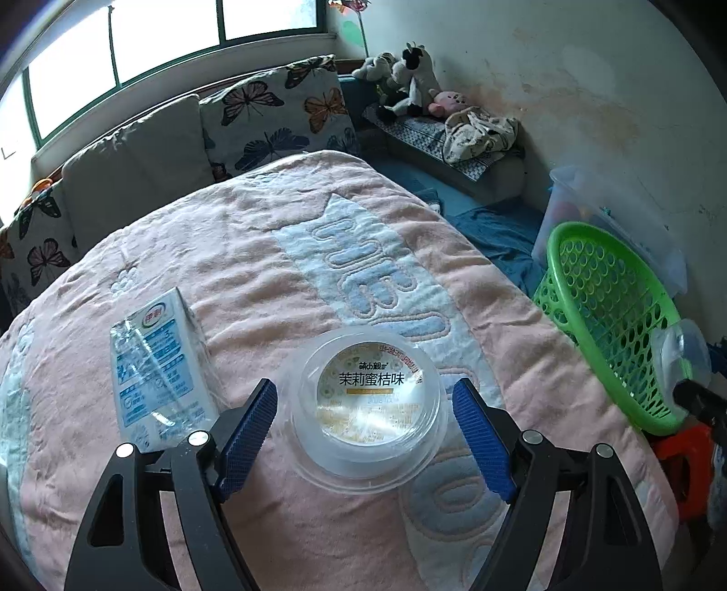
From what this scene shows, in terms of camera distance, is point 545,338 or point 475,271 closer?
point 545,338

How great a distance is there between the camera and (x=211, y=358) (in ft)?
0.561

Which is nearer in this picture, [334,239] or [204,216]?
[334,239]

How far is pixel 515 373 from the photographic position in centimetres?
16.3

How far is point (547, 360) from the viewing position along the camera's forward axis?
0.541 ft

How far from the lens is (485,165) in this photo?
2.386 feet

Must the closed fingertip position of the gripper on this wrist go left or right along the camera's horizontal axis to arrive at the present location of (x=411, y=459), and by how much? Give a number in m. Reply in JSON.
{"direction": "right", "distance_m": 0.027}

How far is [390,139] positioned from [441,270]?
1.063m

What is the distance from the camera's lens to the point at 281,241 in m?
0.245

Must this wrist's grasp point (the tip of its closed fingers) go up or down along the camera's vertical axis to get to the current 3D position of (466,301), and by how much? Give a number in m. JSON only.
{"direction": "up", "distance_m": 0.041}

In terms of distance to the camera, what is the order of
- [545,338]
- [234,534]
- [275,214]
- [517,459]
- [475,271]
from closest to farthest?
[517,459]
[234,534]
[545,338]
[475,271]
[275,214]

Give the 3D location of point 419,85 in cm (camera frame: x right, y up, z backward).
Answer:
(22.3, 88.0, -82.2)

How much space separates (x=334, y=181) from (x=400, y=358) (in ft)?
0.839

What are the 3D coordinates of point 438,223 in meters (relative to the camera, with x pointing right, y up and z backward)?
(0.074, 0.083, -0.256)

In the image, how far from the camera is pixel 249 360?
0.171 meters

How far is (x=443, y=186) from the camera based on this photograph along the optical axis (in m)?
0.894

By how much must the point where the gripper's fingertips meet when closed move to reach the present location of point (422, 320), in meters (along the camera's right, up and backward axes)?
(0.042, 0.027, -0.062)

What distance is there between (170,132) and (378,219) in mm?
871

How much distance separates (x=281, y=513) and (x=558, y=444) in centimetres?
17.0

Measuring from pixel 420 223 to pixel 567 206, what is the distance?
0.513 meters

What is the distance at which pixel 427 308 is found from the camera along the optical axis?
0.649 feet

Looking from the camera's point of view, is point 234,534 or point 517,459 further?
point 234,534

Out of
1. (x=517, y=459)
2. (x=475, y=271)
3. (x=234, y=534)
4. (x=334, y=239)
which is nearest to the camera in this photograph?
(x=517, y=459)

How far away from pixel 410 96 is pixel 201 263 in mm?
1062

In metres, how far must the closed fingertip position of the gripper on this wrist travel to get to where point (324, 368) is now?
0.023

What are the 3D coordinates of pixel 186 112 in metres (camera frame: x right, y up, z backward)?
(-0.572, 0.643, -0.604)

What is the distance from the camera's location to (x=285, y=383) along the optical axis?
0.163 metres
